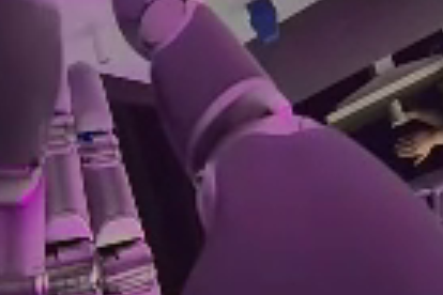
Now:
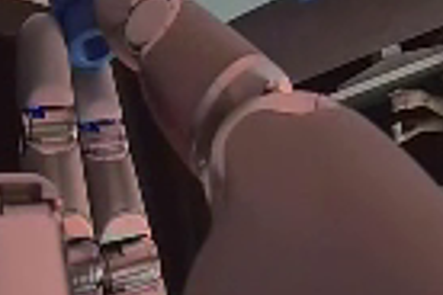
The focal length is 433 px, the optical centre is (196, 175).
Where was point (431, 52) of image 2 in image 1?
[424, 64]
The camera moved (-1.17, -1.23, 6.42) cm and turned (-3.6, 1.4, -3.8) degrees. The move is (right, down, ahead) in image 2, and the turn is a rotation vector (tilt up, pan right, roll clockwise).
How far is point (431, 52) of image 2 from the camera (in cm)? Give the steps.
Match in image 1: (424, 64)
Lens distortion: too large to triangulate
Depth by eye ~ 141.9 cm
